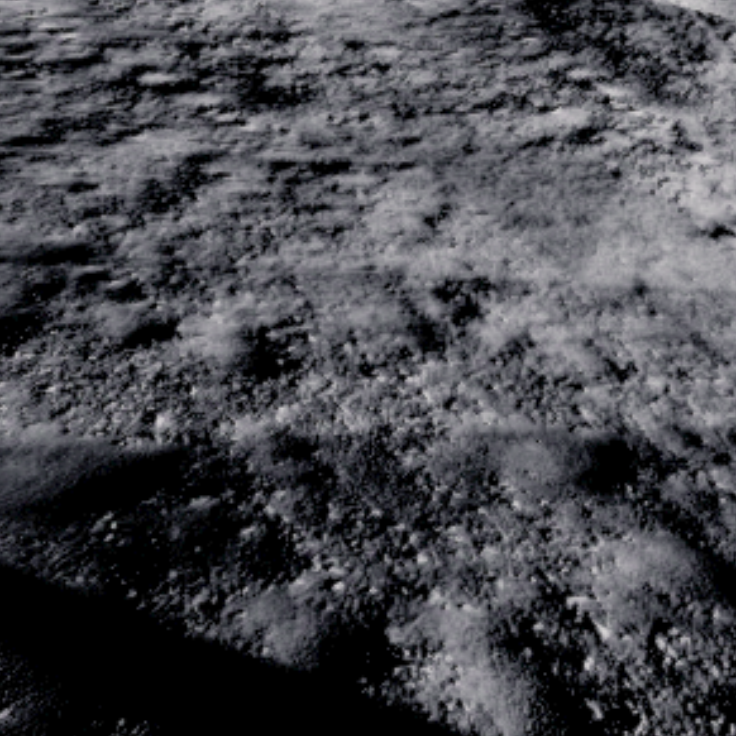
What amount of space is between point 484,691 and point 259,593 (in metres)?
1.21

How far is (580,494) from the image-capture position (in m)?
6.28

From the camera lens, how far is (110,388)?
609 cm

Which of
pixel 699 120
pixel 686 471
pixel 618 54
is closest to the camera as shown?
pixel 686 471

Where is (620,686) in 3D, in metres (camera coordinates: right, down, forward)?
(1.25, 1.61, 4.12)

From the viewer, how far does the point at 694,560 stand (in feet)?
18.8

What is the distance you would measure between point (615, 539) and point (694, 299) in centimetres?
759

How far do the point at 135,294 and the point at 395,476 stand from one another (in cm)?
350

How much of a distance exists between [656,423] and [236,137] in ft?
30.3

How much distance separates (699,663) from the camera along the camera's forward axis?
4525 mm

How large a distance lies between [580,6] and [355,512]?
3116 cm

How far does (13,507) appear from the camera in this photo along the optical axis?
174 inches

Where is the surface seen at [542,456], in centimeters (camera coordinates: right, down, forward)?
(141, 74, 681)

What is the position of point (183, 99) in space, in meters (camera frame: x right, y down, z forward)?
(-3.64, -5.18, 15.72)

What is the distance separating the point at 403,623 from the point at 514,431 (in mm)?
3349

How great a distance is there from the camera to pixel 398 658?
3.84 m

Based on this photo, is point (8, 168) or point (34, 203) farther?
point (8, 168)

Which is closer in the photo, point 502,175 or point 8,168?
point 8,168

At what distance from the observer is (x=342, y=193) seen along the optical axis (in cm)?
1275

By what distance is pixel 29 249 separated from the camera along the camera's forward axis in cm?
823

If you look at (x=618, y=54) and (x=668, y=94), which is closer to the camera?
(x=668, y=94)

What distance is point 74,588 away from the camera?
12.6ft

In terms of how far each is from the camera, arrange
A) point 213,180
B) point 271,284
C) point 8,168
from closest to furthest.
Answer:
point 271,284 → point 8,168 → point 213,180
